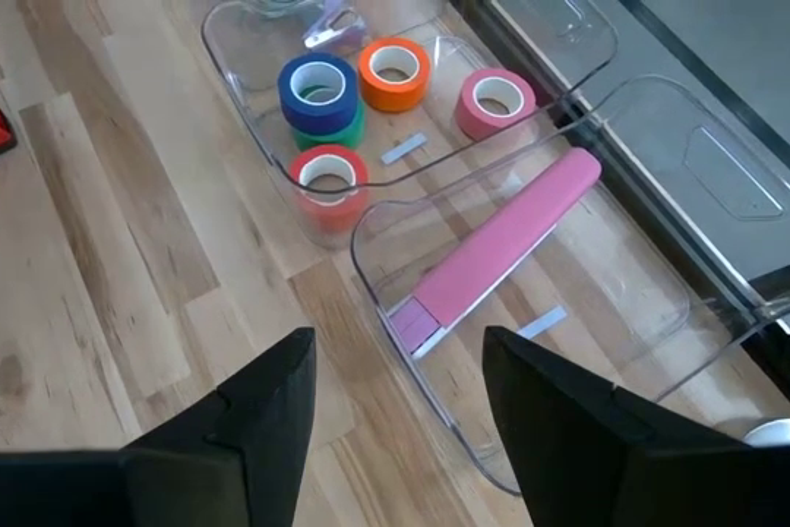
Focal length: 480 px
The camera is separated from the blue roll at [318, 70] by 37 cm.
Width-wise, the blue roll at [318, 70] comes in at 6 cm.
The camera is separated from the green roll at [347, 138] by 39 cm.
Between the blue roll at [318, 70] and the green roll at [347, 138], the distance is 6 cm.
